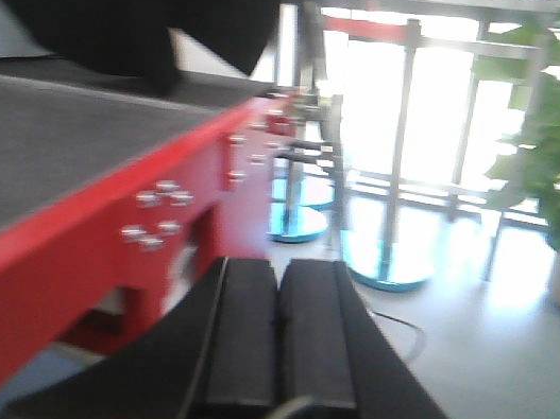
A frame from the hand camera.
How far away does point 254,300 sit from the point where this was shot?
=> 10.3 cm
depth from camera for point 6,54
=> 94.7 cm
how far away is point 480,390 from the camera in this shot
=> 152.2 cm
